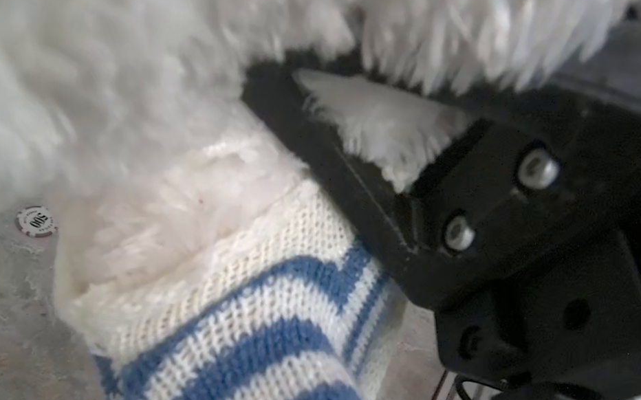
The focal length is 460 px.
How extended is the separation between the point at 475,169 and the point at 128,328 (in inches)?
3.15

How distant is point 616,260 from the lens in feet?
0.312

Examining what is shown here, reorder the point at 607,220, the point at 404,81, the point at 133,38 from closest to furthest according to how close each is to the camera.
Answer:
the point at 133,38 < the point at 404,81 < the point at 607,220

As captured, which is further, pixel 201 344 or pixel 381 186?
pixel 381 186

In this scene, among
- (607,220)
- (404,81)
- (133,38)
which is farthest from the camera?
(607,220)

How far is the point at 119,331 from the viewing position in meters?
0.088

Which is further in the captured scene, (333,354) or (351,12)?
(333,354)

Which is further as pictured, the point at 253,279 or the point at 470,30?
the point at 253,279

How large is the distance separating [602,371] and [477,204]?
40mm

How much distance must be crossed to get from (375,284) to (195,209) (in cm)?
4.9

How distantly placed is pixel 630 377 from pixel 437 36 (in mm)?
77

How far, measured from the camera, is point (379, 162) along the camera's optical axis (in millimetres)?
107

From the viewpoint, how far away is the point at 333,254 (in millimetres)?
106

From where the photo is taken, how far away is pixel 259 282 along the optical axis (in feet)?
0.298

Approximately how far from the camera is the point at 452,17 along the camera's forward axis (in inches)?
2.52

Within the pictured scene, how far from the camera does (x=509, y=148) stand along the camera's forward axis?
98 mm

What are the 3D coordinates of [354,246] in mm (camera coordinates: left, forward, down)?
(-8, 111, 11)

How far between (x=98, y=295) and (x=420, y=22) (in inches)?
2.92

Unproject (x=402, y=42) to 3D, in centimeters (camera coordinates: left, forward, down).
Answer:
(-1.1, 6.8, -2.0)

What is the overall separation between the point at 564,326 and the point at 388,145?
53 millimetres

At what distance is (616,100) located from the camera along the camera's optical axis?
7.9cm

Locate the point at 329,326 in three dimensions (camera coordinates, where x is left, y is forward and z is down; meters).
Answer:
(-0.002, 0.098, 0.026)

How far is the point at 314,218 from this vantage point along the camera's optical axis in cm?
10.4
